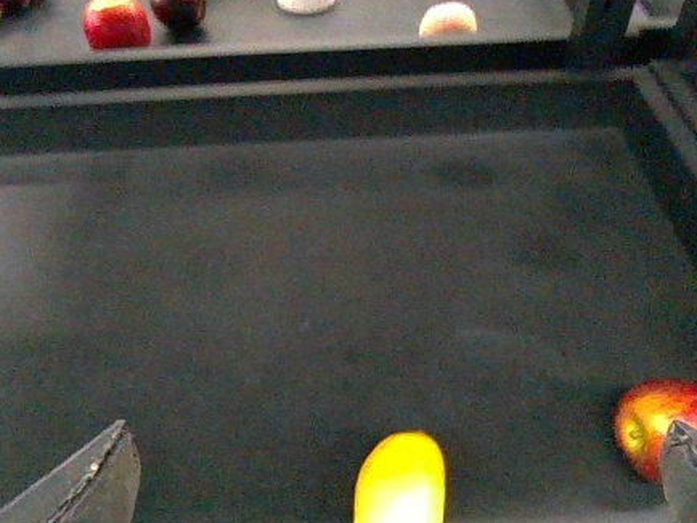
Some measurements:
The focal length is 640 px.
To be in line with the mango, the fingertips should slide 35 mm to the right.
The camera sees the mango at a depth of 426 mm.
The tool-frame vertical offset from the gripper line to the mango comes out to 271 mm down.
